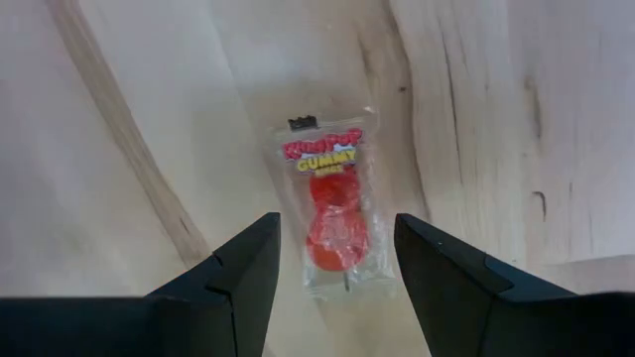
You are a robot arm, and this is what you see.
| the gummy packet at (330, 210) range from camera | 0.124 meters. |
| camera-to-pixel (589, 28) distance | 0.093 meters. |
| pixel (567, 56) camera range | 0.096 meters. |
| pixel (368, 159) distance from pixel (627, 105) | 0.081 meters. |
| distance camera to pixel (368, 159) | 0.116 meters. |
| nearer the camera, pixel (298, 45) or pixel (151, 227) | Pixel (298, 45). |
| depth offset pixel (282, 282) relative to pixel (627, 105) | 0.043 meters. |
| distance between pixel (151, 227) and the gummy packet at (330, 210) | 0.079 meters. |
